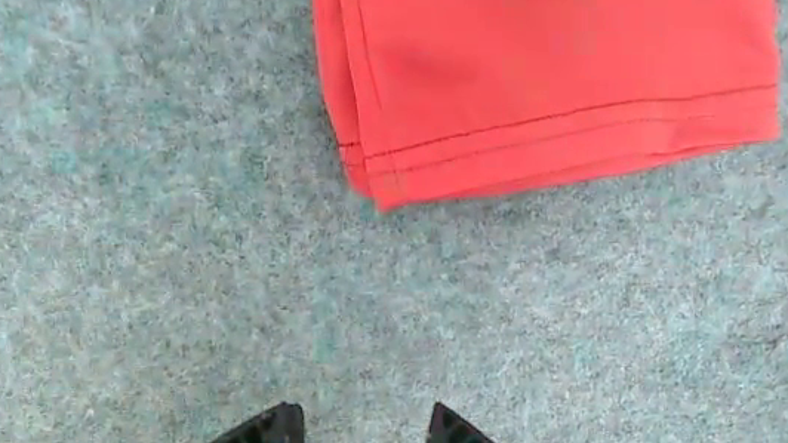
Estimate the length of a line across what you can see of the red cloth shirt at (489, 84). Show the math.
Actual size ≈ 14.7 cm
Edges: (322, 84), (776, 84)
Size in pixels = 776 - 322 = 454 px
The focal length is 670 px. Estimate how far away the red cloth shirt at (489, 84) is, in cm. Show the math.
Depth = focal length · actual size / size in pixels = 670 · 14.7 / 454 = 21.7 cm
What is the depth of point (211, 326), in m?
0.237
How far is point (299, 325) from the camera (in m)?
0.241
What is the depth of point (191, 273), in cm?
23.3
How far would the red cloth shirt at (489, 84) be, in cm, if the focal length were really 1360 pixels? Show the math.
Depth = focal length · actual size / size in pixels = 1360 · 14.7 / 454 = 44.0 cm
